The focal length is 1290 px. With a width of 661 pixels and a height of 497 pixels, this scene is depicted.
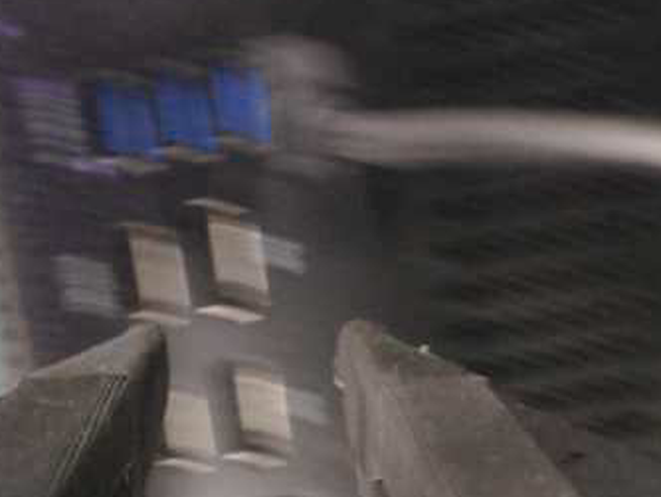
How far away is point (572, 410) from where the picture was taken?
0.203 meters

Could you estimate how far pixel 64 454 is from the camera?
10.7 centimetres

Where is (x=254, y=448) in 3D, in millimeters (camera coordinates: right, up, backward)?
(-12, -31, -199)

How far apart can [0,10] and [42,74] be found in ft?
0.034

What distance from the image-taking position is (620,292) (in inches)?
7.88

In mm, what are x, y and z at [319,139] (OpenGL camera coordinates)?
(-2, 16, -191)

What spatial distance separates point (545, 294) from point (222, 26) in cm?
6.3

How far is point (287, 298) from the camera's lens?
19.5cm

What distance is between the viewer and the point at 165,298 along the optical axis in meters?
0.194

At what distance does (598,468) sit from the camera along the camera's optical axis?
0.103 m

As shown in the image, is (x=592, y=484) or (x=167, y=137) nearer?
(x=592, y=484)

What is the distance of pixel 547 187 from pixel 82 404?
9.6cm

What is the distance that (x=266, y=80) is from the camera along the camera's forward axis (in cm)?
18.9

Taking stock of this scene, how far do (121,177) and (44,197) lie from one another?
0.012 metres

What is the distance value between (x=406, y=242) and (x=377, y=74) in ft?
0.083

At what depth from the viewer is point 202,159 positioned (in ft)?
0.624

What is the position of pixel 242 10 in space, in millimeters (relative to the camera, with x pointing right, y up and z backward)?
(-13, 34, -187)

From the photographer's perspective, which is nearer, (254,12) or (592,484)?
(592,484)

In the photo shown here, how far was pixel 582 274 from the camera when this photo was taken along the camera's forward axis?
199 mm

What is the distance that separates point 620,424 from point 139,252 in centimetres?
8.0

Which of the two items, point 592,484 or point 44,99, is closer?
point 592,484
